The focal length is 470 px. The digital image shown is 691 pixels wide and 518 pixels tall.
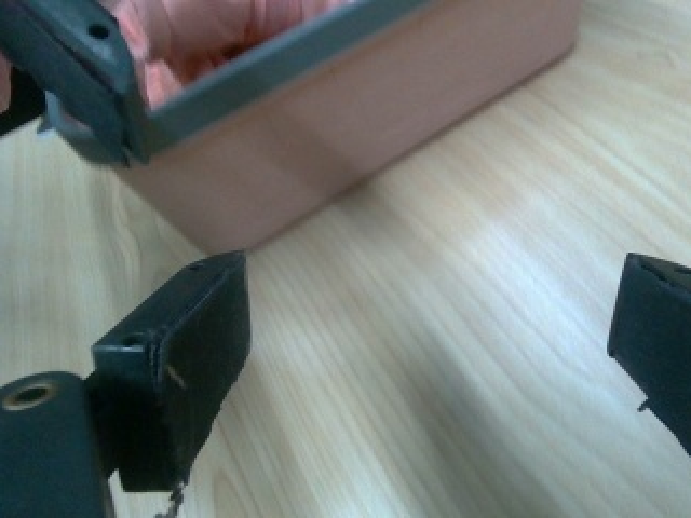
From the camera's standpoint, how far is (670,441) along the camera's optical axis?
0.14m

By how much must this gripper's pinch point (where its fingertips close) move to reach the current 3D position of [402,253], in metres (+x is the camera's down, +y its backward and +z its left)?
(-0.009, -0.099, -0.008)

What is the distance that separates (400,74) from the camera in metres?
0.21

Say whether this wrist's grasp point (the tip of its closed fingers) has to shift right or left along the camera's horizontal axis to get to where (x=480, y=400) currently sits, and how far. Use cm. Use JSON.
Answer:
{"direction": "right", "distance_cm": 3.0}

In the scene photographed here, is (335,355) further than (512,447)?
Yes

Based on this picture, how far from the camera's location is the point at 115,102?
0.276ft

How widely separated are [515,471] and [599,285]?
0.08m

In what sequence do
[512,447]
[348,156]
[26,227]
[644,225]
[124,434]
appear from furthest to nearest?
[26,227], [348,156], [644,225], [512,447], [124,434]

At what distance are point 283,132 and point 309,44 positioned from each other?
0.04 meters

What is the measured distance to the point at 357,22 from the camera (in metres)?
0.18

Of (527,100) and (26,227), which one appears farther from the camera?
(26,227)

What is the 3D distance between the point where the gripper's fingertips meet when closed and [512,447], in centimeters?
7.8

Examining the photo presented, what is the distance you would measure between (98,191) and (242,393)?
192mm

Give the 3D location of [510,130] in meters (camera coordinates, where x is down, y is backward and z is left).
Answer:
(-0.066, -0.235, -0.085)

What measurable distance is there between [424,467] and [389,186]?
0.14m

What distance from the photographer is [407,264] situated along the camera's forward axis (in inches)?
8.14

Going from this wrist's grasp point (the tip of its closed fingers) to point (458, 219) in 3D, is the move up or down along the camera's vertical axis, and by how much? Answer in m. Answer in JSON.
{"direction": "up", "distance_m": 0.025}

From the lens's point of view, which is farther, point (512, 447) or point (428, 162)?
point (428, 162)

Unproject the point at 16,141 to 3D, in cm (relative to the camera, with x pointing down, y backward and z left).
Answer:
(-9.2, -38.7, 25.7)

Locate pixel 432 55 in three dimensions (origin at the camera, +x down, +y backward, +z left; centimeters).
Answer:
(-9.2, -20.8, -4.0)

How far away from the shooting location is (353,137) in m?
0.22

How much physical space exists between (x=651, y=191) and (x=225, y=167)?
17.9cm

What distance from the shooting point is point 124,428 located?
0.07 m

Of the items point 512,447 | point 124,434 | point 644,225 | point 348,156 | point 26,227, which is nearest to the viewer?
point 124,434

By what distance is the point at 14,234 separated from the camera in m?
0.31

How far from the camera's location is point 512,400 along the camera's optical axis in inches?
6.25
